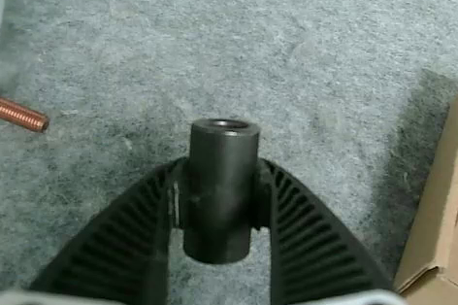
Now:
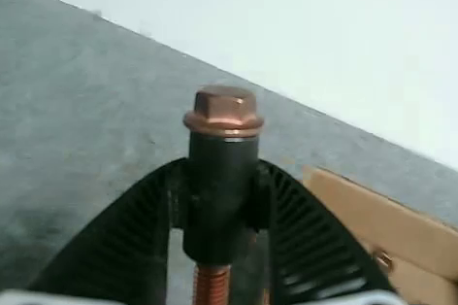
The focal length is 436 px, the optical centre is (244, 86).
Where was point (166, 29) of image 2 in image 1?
out of view
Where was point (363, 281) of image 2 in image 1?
on the gripper
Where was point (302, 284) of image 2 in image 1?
on the gripper
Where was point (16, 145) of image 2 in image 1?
[168, 27]
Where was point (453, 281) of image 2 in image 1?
out of view
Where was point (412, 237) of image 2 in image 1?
out of view
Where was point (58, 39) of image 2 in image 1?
out of view
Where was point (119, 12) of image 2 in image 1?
out of view
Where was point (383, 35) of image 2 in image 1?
out of view
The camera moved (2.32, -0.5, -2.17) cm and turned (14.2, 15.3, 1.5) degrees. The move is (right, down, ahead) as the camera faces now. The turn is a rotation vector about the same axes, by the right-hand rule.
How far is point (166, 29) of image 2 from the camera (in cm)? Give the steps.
Same point in image 1: out of view, so can't triangulate
Depth ≈ 46.8 cm
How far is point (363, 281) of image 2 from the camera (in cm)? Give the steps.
Same point in image 1: it moves with the camera, so can't triangulate
Depth ≈ 8.1 cm
